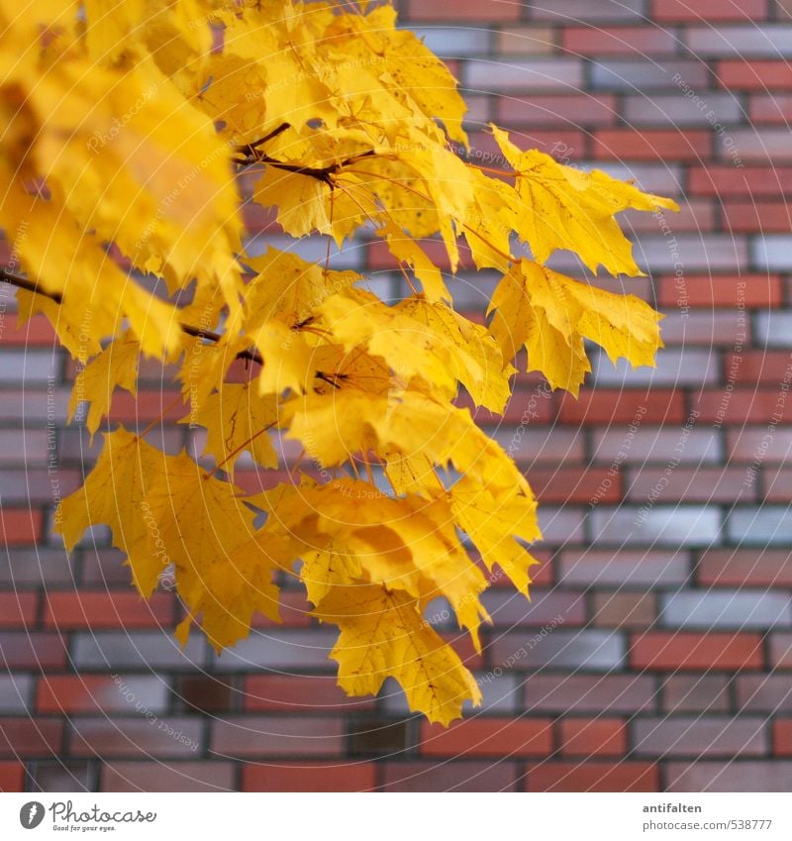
Operator: Guess the length of the grey brick at column 656, row 525. Reply in plain English.
Robot: The span of the grey brick at column 656, row 525 along its longest direction is 0.24 meters.
Operator: What's the depth of the grey brick at column 656, row 525 in this frame? Reply in plain English.
Robot: In camera coordinates, the grey brick at column 656, row 525 has a depth of 2.19 meters.
